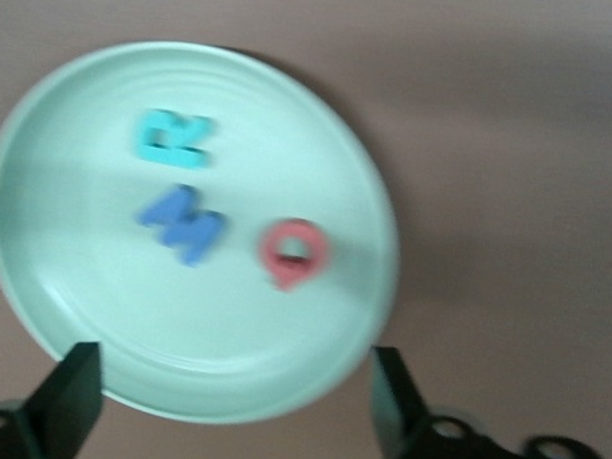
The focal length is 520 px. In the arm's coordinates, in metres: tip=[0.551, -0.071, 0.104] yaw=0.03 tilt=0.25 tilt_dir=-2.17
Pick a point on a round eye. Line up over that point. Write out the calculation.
Round eye: at (293, 251)
Spot straight below the gripper: (278, 248)
Offset right in the image ≈ 0.007 m
Offset up in the image ≈ -0.003 m
Image right, in the arm's axes = (cos(yaw), sin(yaw)) = (cos(0.03), sin(0.03)) = (1.000, 0.030)
Image up, in the arm's axes = (-sin(yaw), cos(yaw)) = (-0.030, 1.000)
Move = offset right * image right + offset up * image up = 0.007 * (1.000, 0.030) + (-0.003) * (-0.030, 1.000) = (0.007, -0.003) m
Target = tip + move = (0.551, -0.071) + (0.007, -0.003) = (0.558, -0.074) m
Length of the move = sqrt(0.007^2 + (-0.003)^2) = 0.008 m
Lined up before moving (within 0.02 m)? 0.008 < 0.02, so yes
